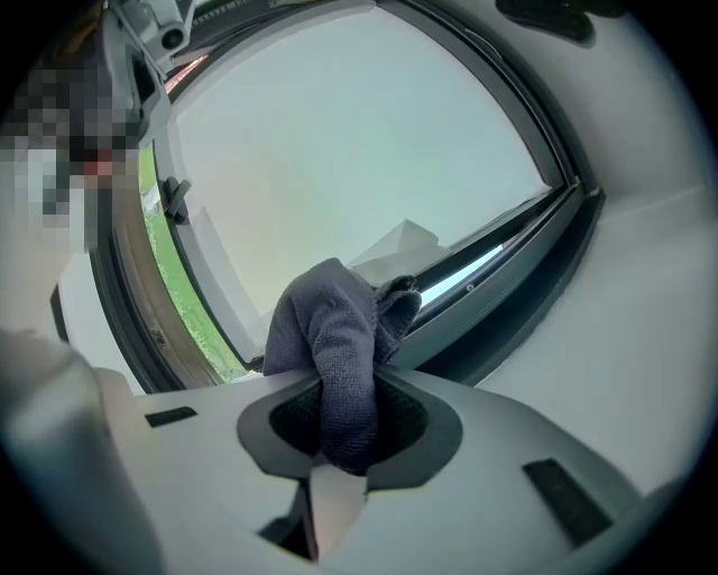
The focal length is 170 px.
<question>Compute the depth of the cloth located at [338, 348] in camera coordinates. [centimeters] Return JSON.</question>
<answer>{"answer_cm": 8.6}</answer>
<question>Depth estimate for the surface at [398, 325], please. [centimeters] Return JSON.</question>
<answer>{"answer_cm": 11.6}</answer>
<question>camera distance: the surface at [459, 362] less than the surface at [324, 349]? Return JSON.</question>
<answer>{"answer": false}</answer>
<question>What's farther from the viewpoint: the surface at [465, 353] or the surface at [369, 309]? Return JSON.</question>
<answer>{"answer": "surface at [465, 353]"}</answer>
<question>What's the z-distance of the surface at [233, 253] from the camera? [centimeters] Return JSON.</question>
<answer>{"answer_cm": 28.1}</answer>
